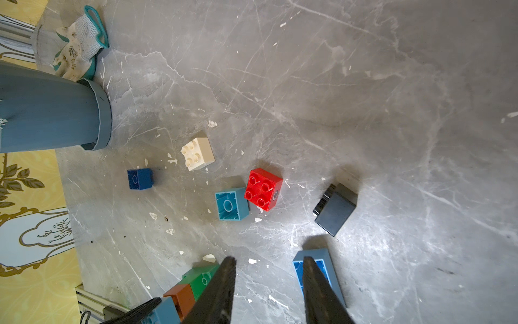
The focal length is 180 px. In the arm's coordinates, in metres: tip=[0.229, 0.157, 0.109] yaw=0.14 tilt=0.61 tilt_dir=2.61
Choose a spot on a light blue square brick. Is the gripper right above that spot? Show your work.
Light blue square brick: at (232, 204)
Spot straight below the gripper: (315, 206)
Gap right in the image ~ -0.090 m
Gap up in the image ~ -0.006 m
Image right, in the arm's axes = (cos(yaw), sin(yaw)) = (cos(0.14), sin(0.14)) = (0.990, 0.140)
Image up, in the arm's axes = (-sin(yaw), cos(yaw)) = (-0.140, 0.990)
Move = gap right * image right + gap up * image up = -0.090 * (0.990, 0.140) + (-0.006) * (-0.140, 0.990) = (-0.088, -0.019) m
Goal = tip + move = (0.229, 0.157) + (-0.088, -0.019) = (0.141, 0.138) m
Distance to move = sqrt((-0.088)**2 + (-0.019)**2) = 0.090 m
Lined up (within 0.02 m)? 0.090 >= 0.02, so no
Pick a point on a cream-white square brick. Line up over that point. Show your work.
Cream-white square brick: at (197, 152)
Spot straight below the gripper: (315, 206)
Gap right in the image ~ -0.145 m
Gap up in the image ~ 0.049 m
Image right, in the arm's axes = (cos(yaw), sin(yaw)) = (cos(0.14), sin(0.14)) = (0.990, 0.140)
Image up, in the arm's axes = (-sin(yaw), cos(yaw)) = (-0.140, 0.990)
Move = gap right * image right + gap up * image up = -0.145 * (0.990, 0.140) + 0.049 * (-0.140, 0.990) = (-0.150, 0.028) m
Goal = tip + move = (0.229, 0.157) + (-0.150, 0.028) = (0.079, 0.185) m
Distance to move = sqrt((-0.150)**2 + 0.028**2) = 0.153 m
Lined up already (within 0.02 m)? 0.153 >= 0.02, so no
